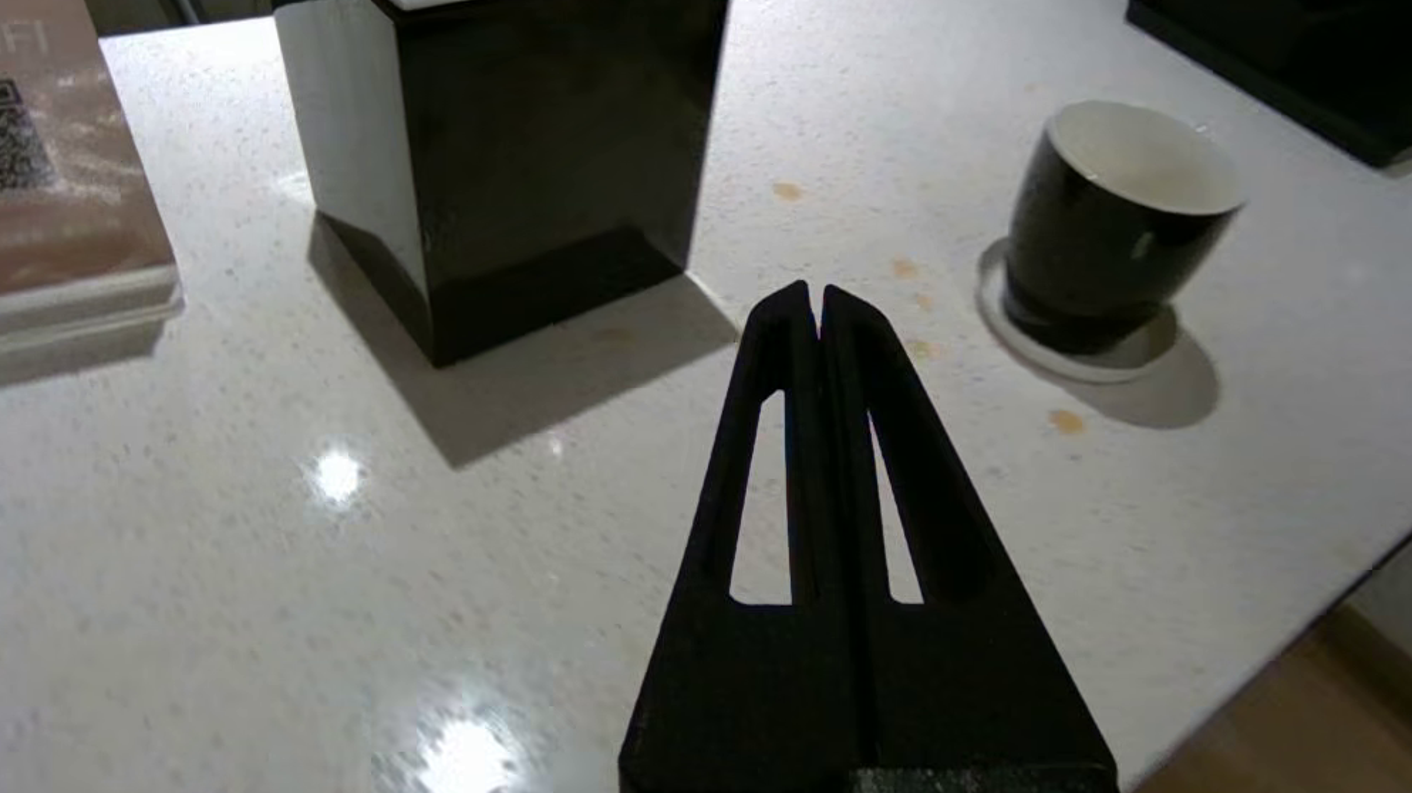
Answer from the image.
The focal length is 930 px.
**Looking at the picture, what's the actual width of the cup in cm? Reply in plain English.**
From the image, the width of the cup is estimated at 8.4 centimetres.

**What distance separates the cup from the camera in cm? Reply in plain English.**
The cup appears at a camera distance of 38.7 centimetres.

